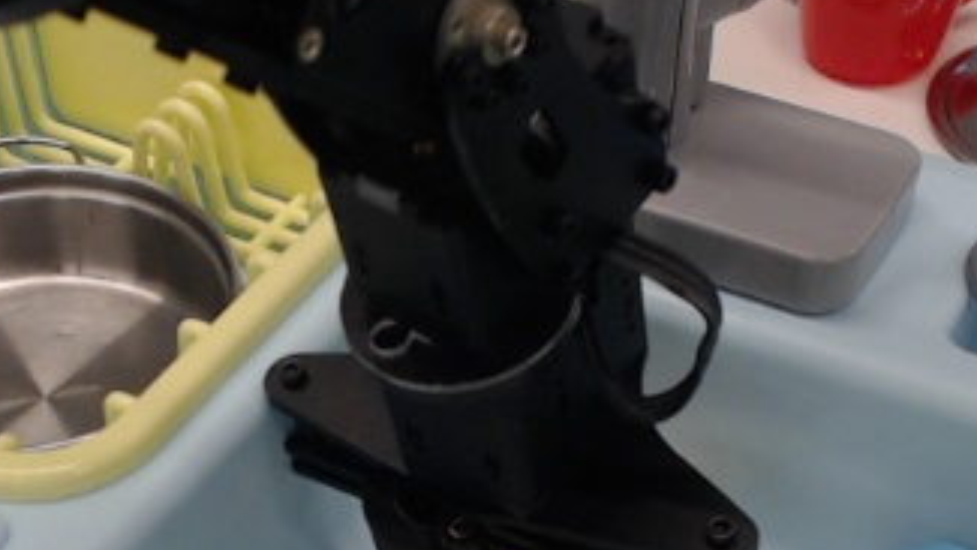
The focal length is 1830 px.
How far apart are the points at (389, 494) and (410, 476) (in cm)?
1.7
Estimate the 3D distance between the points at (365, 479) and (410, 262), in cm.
8.2
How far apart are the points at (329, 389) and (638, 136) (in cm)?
9.5
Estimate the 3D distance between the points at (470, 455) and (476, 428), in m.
0.01
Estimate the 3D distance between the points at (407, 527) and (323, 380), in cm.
3.3
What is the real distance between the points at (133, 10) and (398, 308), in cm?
10.1
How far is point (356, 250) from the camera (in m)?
0.29
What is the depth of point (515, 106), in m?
0.25
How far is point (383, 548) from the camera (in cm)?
36.2
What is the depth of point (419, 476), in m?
0.34
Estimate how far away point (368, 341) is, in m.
0.30
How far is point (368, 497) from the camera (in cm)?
35.5
